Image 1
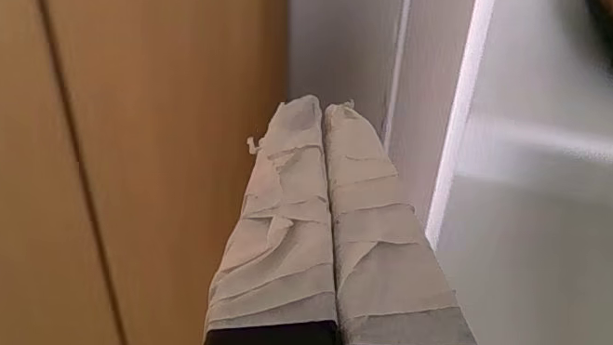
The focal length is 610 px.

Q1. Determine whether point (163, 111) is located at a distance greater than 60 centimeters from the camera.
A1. Nope.

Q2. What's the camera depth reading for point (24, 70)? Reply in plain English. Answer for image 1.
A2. Point (24, 70) sits about 41.3 centimeters away.

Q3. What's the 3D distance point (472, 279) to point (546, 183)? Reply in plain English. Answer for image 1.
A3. Straight line: 28.0 centimeters.

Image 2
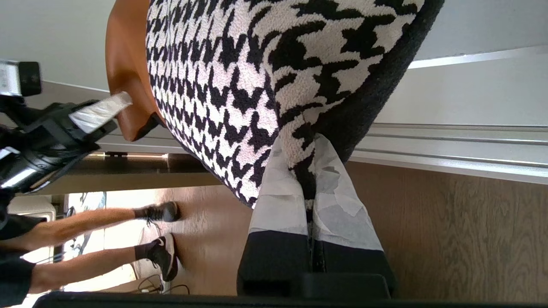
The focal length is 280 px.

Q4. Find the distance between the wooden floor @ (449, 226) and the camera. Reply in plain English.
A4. It's about 66.2 centimeters away.

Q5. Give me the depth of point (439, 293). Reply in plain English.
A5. I'd say 66.7 centimeters.

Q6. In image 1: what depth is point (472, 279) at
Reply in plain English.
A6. 104.4 centimeters, roughly.

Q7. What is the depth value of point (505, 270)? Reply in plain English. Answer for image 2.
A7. Roughly 59.1 centimeters from the viewpoint.

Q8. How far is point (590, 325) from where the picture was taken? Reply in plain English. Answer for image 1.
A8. 98.9 centimeters from the camera.

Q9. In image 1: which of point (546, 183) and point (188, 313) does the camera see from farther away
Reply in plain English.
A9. Point (546, 183) is deeper.

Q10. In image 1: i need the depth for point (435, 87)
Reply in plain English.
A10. About 49.2 centimeters.

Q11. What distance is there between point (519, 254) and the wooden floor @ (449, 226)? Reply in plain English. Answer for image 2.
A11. Just about 13.0 centimeters.

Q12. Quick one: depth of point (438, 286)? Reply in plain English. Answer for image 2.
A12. Maybe 66.9 centimeters.

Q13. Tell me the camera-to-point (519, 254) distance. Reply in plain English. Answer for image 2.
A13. 57.7 centimeters from the camera.

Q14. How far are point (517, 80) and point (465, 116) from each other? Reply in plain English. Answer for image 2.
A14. approx 10.2 centimeters

